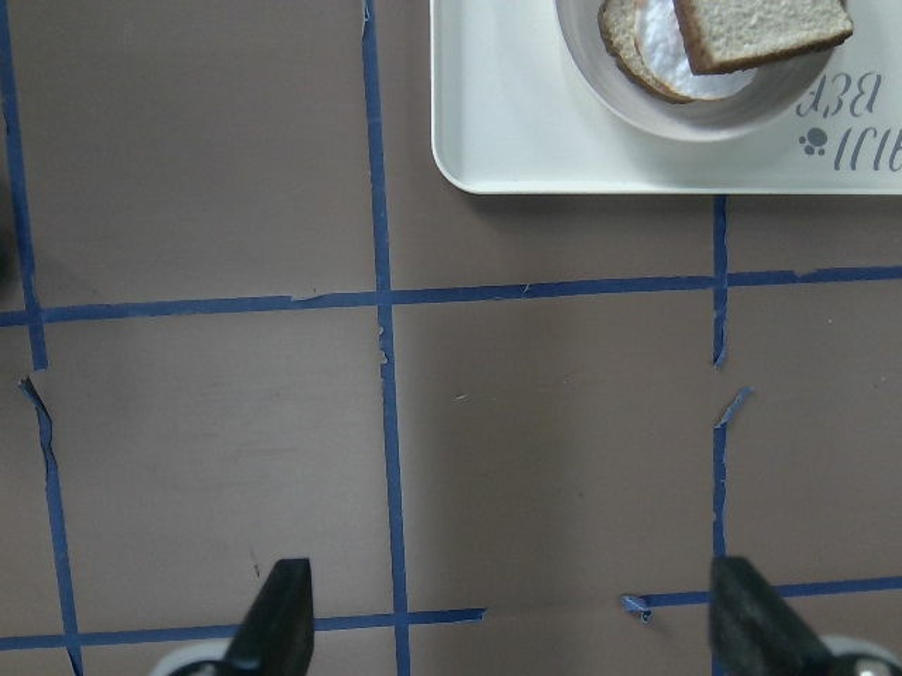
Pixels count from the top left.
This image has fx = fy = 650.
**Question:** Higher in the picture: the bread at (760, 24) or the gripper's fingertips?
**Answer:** The bread at (760, 24).

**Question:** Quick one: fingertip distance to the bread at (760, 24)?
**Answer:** 39.3 cm.

